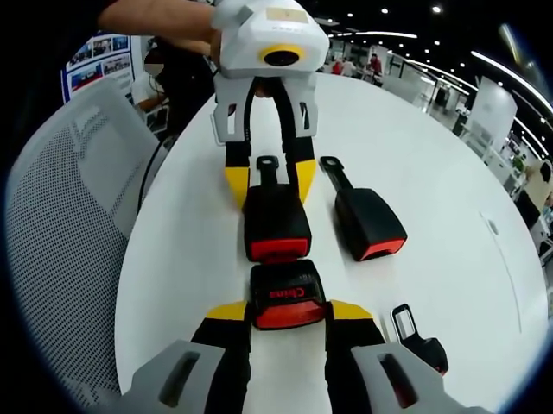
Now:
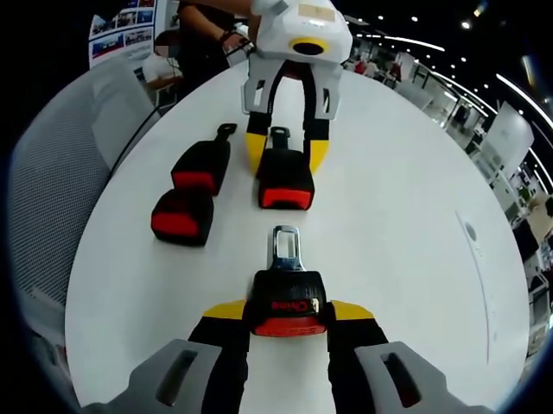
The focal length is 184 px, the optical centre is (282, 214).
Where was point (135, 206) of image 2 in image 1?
[189, 285]
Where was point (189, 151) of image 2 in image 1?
[254, 206]
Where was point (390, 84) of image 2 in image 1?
[371, 80]
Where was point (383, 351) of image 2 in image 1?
on the gripper
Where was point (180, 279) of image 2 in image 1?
[298, 361]
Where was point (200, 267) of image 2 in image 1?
[317, 343]
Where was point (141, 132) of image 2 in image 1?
[150, 173]
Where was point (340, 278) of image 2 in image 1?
[426, 304]
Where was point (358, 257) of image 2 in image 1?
[432, 282]
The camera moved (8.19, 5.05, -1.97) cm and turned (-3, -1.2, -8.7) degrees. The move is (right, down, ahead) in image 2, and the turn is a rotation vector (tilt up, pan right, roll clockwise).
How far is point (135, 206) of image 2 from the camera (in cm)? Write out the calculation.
Match in image 1: (189, 285)
Lens distortion: too large to triangulate
Estimated depth ≈ 15.9 cm
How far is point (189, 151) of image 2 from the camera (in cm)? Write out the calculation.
Match in image 1: (254, 206)
Lens distortion: too large to triangulate
Estimated depth ≈ 17.2 cm
